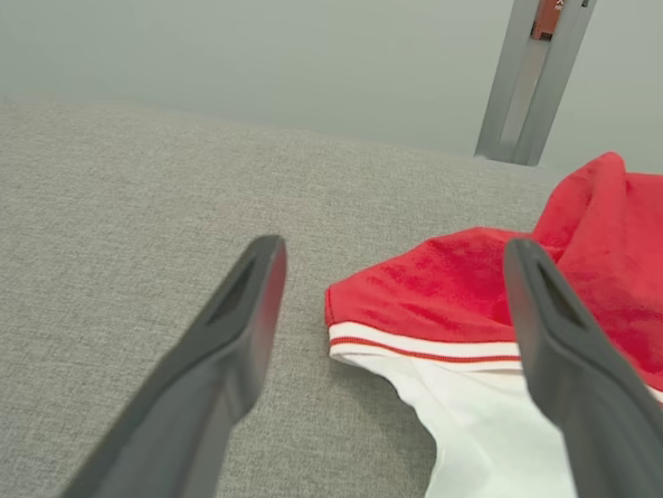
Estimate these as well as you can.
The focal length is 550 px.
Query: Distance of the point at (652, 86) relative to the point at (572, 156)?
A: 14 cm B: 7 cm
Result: A
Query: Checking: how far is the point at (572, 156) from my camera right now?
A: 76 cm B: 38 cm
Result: A
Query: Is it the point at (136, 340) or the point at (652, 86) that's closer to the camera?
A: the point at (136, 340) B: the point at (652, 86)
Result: A
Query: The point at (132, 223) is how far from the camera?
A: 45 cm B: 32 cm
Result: B
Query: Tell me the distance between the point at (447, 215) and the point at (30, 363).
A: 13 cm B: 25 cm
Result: B
